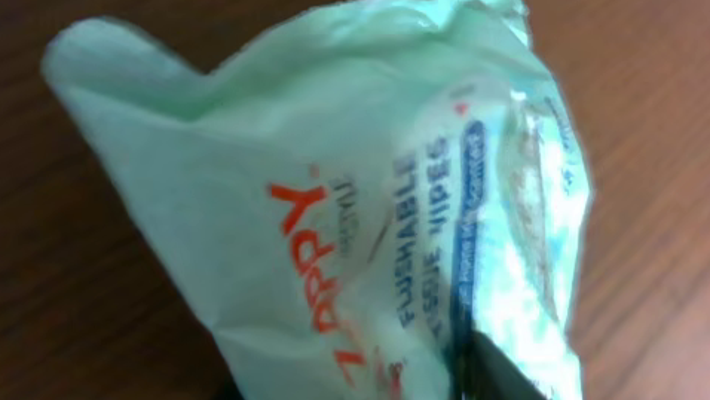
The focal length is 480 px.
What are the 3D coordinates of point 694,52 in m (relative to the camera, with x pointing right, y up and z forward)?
(0.103, 0.045, 0.143)

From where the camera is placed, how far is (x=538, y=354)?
3.63 inches

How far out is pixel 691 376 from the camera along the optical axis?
0.525 ft

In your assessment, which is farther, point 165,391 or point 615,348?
point 615,348

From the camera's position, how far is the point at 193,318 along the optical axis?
0.092m

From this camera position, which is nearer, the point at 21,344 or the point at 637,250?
the point at 21,344

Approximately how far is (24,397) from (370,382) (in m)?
0.060

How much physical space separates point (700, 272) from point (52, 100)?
7.29 inches

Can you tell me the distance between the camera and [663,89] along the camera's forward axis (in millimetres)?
139

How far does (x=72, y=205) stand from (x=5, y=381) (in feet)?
0.102

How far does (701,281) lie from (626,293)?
0.123 ft

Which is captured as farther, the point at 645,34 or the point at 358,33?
the point at 645,34

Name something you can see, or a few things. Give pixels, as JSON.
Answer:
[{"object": "mint-green wipes pack", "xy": [354, 222]}]

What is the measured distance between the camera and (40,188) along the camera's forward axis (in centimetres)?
8.0

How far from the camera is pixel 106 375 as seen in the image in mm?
87

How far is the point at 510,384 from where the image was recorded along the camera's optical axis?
71 mm

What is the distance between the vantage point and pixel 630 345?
5.71 inches

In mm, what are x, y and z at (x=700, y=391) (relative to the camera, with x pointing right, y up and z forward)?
(120, -66, 163)
